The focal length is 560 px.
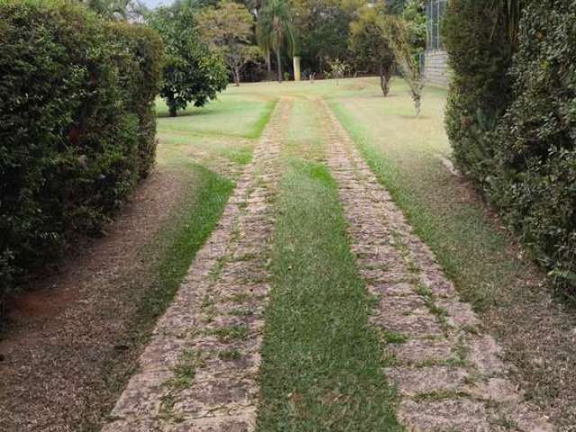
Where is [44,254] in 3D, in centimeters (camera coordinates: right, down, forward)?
(-188, 30, 435)

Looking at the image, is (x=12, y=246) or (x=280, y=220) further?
(x=280, y=220)

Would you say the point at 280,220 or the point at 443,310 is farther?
the point at 280,220

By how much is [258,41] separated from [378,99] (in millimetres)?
23975

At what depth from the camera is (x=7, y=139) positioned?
3.50 meters

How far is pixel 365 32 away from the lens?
25203 millimetres

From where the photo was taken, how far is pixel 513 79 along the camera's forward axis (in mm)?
5898

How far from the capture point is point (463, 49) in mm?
6297

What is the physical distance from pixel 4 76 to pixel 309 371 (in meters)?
2.55

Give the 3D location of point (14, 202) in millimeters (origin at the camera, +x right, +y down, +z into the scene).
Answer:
(-1799, -86, 3711)

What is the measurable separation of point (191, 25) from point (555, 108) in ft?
54.8

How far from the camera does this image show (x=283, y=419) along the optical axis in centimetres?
274

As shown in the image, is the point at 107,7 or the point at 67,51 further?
the point at 107,7

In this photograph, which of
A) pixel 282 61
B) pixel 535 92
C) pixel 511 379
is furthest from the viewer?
pixel 282 61

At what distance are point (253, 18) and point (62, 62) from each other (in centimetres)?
4646

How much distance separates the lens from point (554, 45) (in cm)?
418

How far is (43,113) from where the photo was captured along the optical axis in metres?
3.82

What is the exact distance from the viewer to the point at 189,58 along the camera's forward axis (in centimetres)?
1853

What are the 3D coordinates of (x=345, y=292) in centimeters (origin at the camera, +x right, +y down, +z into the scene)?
(43, 57, 420)

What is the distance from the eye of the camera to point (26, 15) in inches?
157

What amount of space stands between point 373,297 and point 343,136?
915cm

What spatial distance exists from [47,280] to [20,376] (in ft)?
5.11

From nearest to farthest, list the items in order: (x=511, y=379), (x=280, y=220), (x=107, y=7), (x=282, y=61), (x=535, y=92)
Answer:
(x=511, y=379) → (x=535, y=92) → (x=280, y=220) → (x=107, y=7) → (x=282, y=61)
